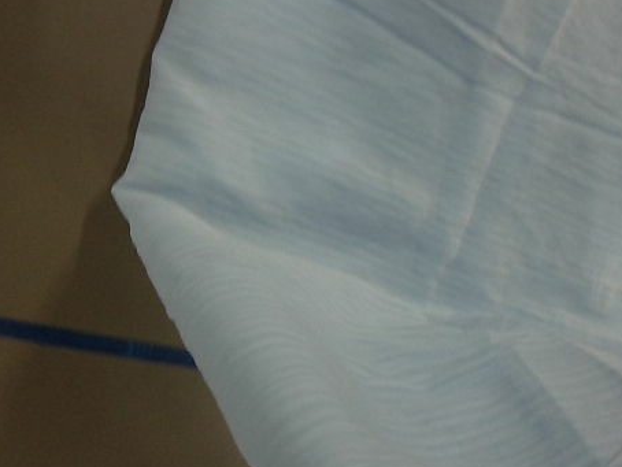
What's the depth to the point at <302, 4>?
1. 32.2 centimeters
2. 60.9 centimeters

1. 32.2 centimeters

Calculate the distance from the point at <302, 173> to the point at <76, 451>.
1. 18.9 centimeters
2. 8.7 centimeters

1. 18.9 centimeters

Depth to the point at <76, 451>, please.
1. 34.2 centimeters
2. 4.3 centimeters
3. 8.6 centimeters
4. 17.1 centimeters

1. 34.2 centimeters

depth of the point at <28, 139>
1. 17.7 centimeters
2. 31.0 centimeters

2. 31.0 centimeters

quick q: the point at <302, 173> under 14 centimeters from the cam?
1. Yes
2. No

2. No

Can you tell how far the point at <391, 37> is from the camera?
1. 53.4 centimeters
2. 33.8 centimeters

2. 33.8 centimeters

